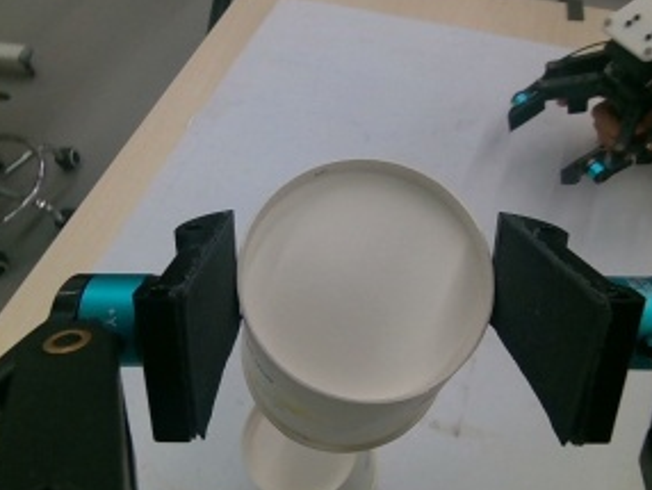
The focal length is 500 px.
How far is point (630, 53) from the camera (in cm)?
38.6
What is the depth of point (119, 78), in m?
1.543
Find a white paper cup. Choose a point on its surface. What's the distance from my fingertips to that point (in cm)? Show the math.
Where the fingertips would meet: pixel (363, 276), depth ≈ 11.4 cm
White paper cup: pixel (365, 267), depth ≈ 9.5 cm
Ahead = object depth - fingertip depth = 9.5 - 11.4 = -1.9 cm
Right of the fingertips ≈ -0.1 cm
Down from the fingertips ≈ -0.3 cm
Distance = sqrt(ahead^2 + right^2 + down^2) = sqrt((-1.9)^2 + (-0.1)^2 + (-0.3)^2) = 1.9 cm
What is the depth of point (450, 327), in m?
0.092
